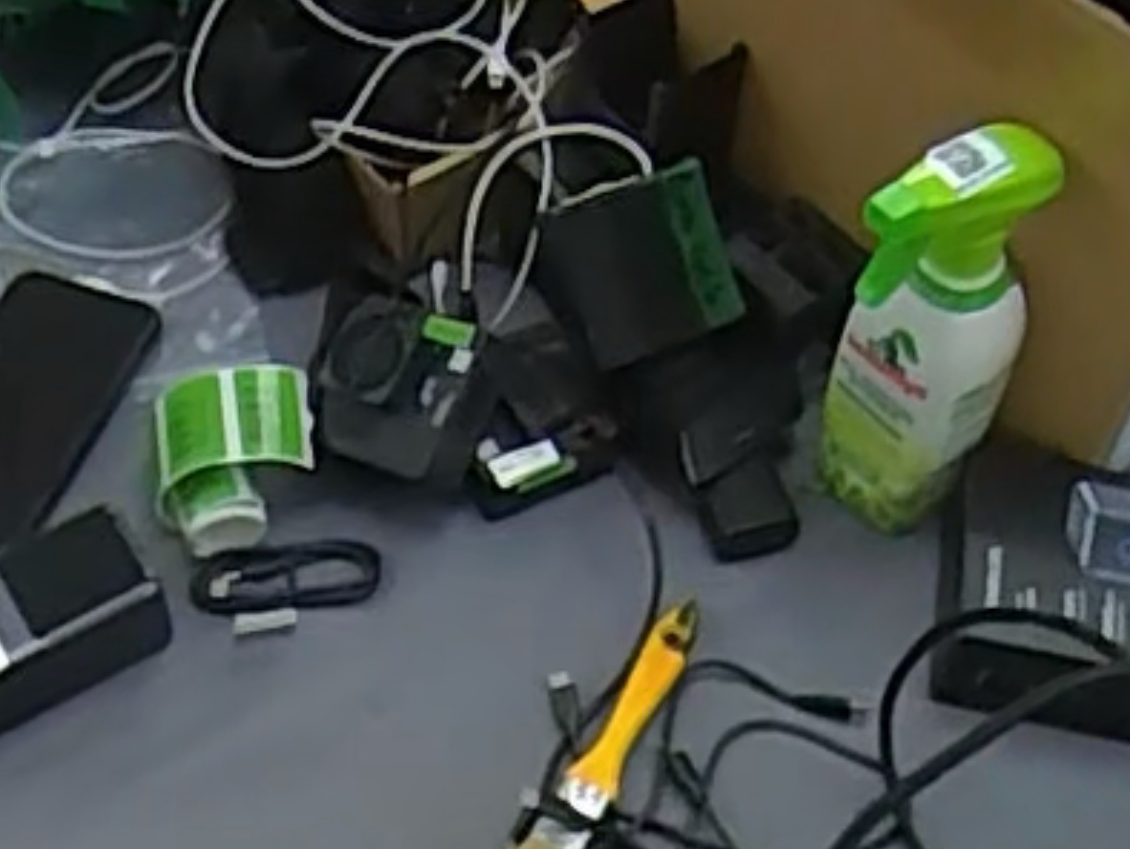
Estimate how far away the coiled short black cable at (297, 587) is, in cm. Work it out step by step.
Opposite edges: (190, 594), (384, 564)
Actual size ~ 8.8 cm
Size in the image = sqrt((384 - 190)**2 + (594 - 564)**2) = 196 px
Focal length ~ 1690 px
Distance from the camera = focal length * actual size / size in the image = 1690 * 8.8 / 196 = 75.9 cm
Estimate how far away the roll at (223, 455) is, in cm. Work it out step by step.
Opposite edges: (236, 364), (236, 550)
Actual size ~ 8.5 cm
Size in the image = 550 - 364 = 186 px
Distance from the camera = focal length * actual size / size in the image = 1690 * 8.5 / 186 = 77.2 cm
